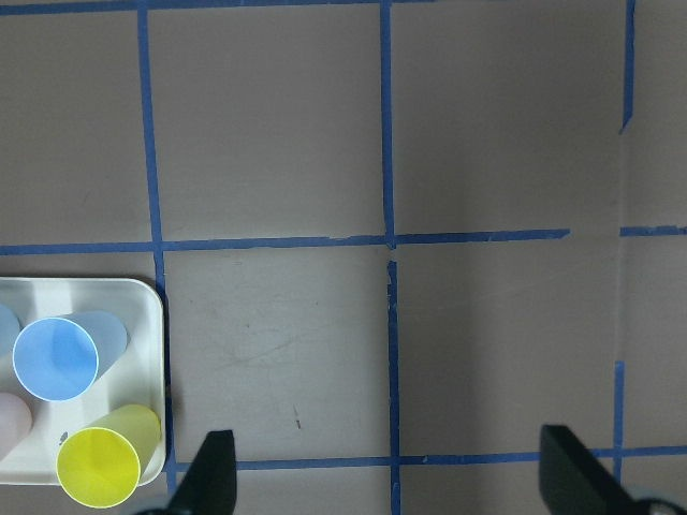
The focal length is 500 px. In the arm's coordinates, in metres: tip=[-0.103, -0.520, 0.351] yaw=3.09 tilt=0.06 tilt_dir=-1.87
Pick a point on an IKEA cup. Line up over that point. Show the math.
IKEA cup: pixel (62, 353)
Spot straight below the gripper: (356, 296)
Offset right in the image: about -0.288 m
Offset up in the image: about -0.046 m
Image right, in the arm's axes = (cos(yaw), sin(yaw)) = (cos(3.09), sin(3.09)) = (-0.999, 0.052)
Image up, in the arm's axes = (-sin(yaw), cos(yaw)) = (-0.052, -0.999)
Move = offset right * image right + offset up * image up = -0.288 * (-0.999, 0.052) + (-0.046) * (-0.052, -0.999) = (0.290, 0.031) m
New position = tip + move = (-0.103, -0.520) + (0.290, 0.031) = (0.187, -0.489) m
Length of the move = sqrt(0.290^2 + 0.031^2) = 0.292 m
Already lined up (within 0.02 m)? 0.292 >= 0.02, so no
